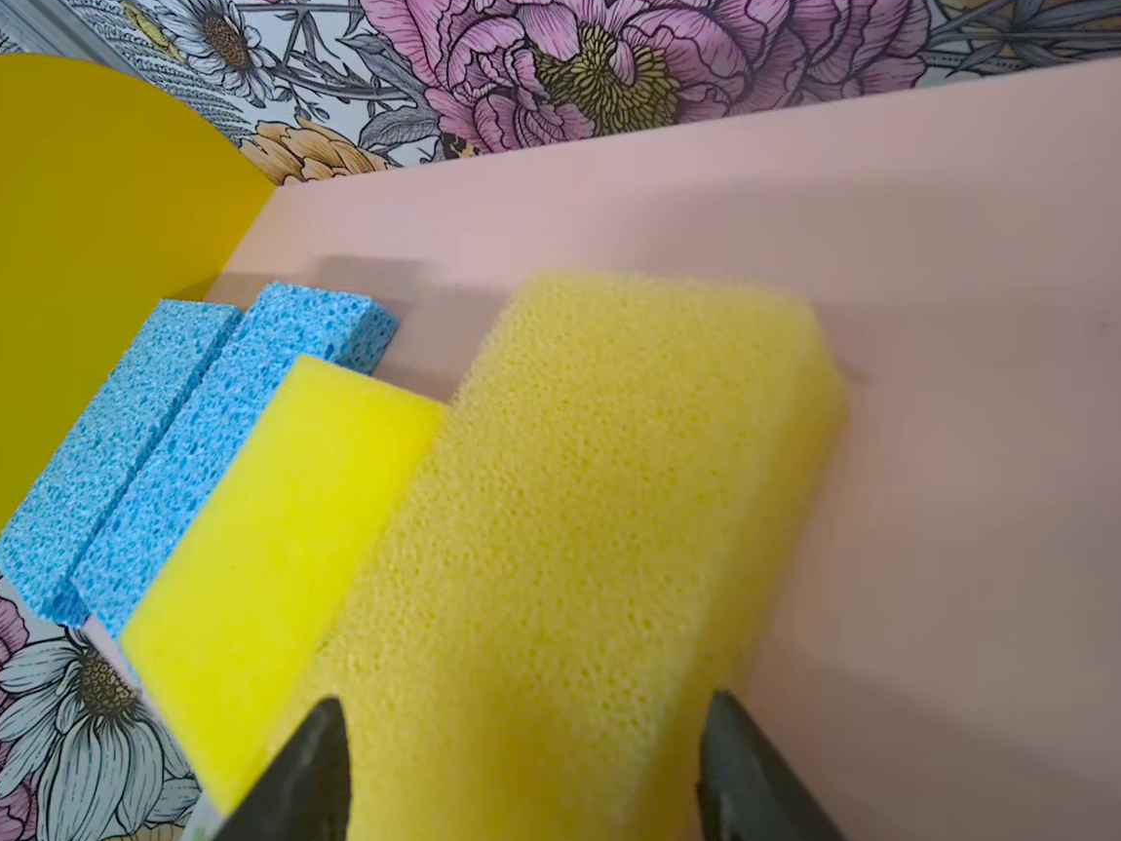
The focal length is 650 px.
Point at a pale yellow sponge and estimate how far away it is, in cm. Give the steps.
Location: (551, 620)
Edge pixels: (386, 534), (744, 661)
Size in pixels = √((744 - 386)² + (661 - 534)²) = 380 px
Real size ≈ 7.1 cm
Distance from the camera = focal length · real size / size in pixels = 650 · 7.1 / 380 = 12.1 cm
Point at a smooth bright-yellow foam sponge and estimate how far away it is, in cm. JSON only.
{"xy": [232, 620], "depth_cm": 15.4}
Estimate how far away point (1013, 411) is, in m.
0.109
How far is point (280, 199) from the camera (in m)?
0.339
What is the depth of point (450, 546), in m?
0.128
